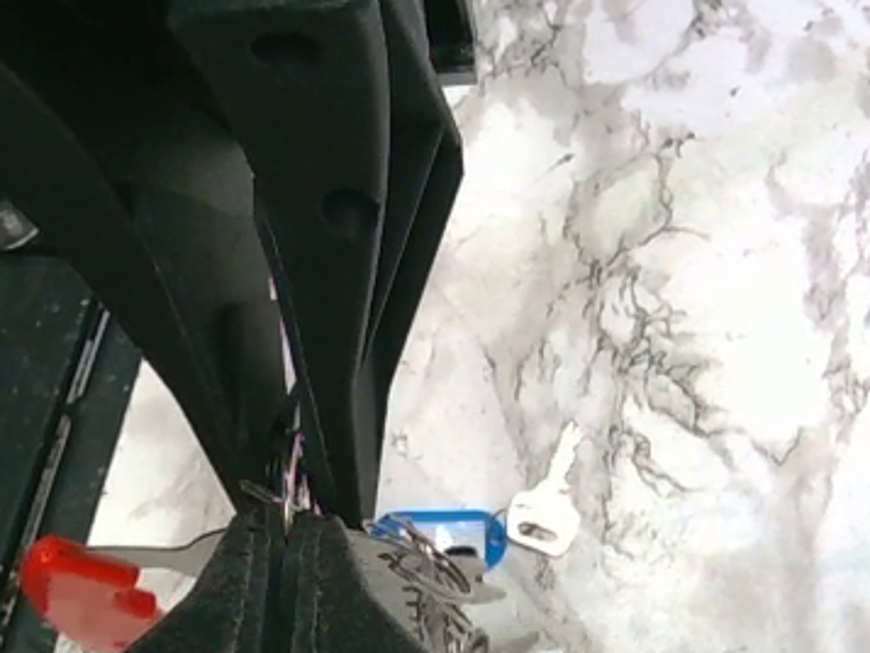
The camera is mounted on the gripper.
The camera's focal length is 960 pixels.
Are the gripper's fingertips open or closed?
The gripper's fingertips look closed, or very nearly so.
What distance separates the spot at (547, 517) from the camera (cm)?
34.1 cm
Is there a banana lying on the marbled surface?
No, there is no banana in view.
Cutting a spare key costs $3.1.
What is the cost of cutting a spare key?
$3.1
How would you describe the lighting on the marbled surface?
The marbled surface is brightly lit, with some pale areas looking washed out.
